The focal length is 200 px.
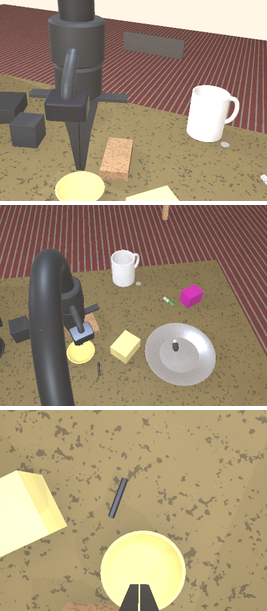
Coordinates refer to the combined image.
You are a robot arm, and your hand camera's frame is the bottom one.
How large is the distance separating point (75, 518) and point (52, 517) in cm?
2.5

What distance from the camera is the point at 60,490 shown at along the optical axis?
19.6 cm

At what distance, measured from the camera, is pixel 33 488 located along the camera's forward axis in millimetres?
168

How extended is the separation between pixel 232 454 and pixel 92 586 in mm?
192

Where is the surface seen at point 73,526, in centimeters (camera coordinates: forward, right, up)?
(19.9, -6.0, -1.6)

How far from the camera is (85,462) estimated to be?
0.193 m

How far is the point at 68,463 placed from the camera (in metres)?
0.194

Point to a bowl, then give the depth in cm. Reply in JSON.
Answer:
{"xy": [143, 567], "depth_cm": 19.7}

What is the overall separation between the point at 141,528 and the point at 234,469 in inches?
4.26

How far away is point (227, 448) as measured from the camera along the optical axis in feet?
0.615

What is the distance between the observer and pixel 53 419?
0.624 ft

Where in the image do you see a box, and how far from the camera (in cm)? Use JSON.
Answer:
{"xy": [7, 516], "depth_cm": 15.8}

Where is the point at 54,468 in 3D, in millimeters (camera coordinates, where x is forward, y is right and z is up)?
(194, -76, 41)

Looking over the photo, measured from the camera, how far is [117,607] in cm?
20.6

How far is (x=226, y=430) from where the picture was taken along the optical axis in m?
0.186
